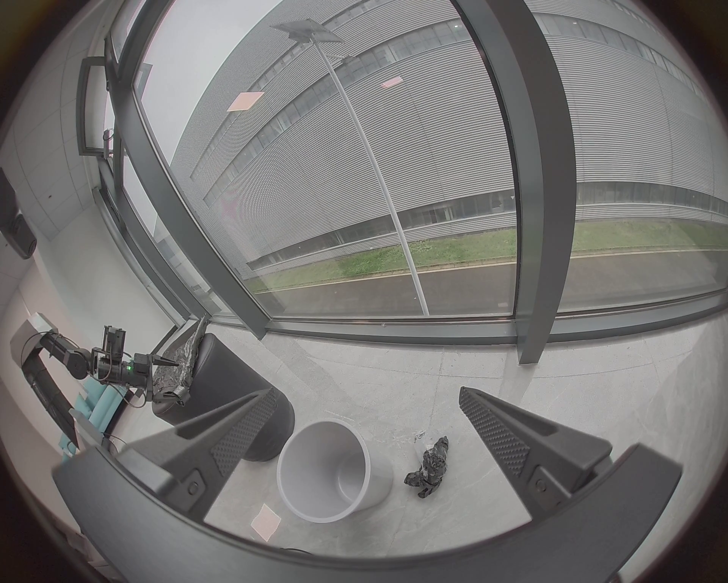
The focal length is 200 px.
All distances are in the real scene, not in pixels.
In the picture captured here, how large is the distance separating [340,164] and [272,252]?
0.52 meters

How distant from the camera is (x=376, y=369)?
2.426 ft

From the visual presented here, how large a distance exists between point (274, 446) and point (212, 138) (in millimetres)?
1198

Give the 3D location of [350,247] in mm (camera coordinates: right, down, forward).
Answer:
(-46, -154, 661)

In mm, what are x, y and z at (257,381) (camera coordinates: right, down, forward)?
(-358, 295, 584)

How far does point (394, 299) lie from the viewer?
0.75 m

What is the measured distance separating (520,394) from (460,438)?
215mm

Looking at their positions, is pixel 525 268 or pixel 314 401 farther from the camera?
pixel 314 401

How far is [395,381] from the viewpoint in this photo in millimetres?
668

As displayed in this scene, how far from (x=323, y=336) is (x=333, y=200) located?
681 millimetres

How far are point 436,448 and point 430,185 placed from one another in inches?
25.44

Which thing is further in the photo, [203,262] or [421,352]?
[203,262]

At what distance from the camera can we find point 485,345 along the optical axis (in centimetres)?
61.2

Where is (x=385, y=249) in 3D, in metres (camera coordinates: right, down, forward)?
(0.068, -0.138, 0.616)

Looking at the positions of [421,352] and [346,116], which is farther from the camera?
[421,352]

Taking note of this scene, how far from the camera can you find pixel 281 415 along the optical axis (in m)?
0.62

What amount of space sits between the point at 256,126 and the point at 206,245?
79.5 centimetres

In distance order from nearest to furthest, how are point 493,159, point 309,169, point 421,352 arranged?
point 493,159
point 309,169
point 421,352

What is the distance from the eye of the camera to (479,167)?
363mm

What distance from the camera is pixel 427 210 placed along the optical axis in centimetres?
48.0

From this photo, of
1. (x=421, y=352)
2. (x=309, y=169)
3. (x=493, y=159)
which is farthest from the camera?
(x=421, y=352)

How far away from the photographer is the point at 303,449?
407 millimetres

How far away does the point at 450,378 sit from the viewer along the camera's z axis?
1.931ft
